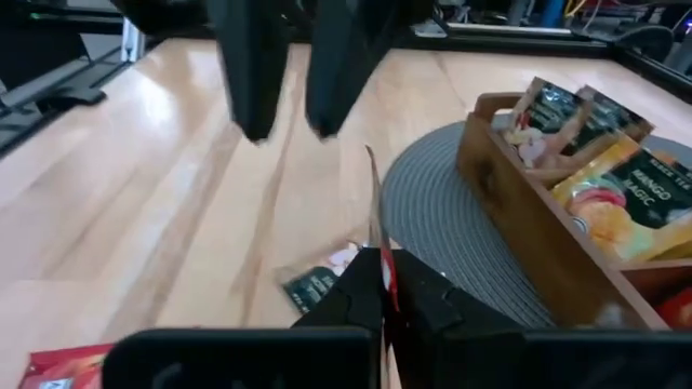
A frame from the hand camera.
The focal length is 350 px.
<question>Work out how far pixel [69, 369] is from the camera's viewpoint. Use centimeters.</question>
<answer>Around 16.3cm.</answer>
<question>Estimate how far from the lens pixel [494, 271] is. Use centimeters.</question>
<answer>Around 22.0cm.</answer>
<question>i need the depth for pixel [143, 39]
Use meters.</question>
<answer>Around 0.487m.</answer>
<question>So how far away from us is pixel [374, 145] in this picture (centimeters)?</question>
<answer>Around 33.1cm.</answer>
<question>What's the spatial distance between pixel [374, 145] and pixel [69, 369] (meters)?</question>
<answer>Around 0.263m.</answer>
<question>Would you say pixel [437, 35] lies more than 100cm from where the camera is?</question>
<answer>No.</answer>
